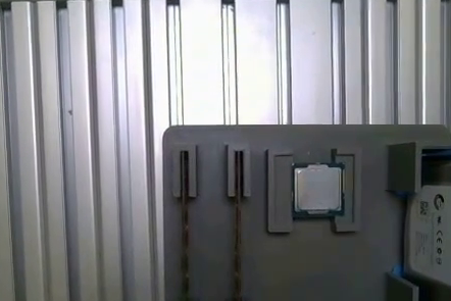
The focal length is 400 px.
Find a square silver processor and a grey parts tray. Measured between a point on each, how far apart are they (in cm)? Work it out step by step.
Square silver processor: pixel (317, 182), depth ≈ 27.4 cm
Grey parts tray: pixel (327, 265), depth ≈ 28.9 cm
Offset in the image plane ≈ 6.1 cm
Depth offset = 28.9 - 27.4 = 1.5 cm
Total distance = √(offset in the image plane² + depth offset²) = √(6.1² + 1.5²) = 6.3 cm
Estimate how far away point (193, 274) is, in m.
0.288
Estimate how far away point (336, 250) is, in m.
0.289
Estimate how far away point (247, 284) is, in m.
0.289
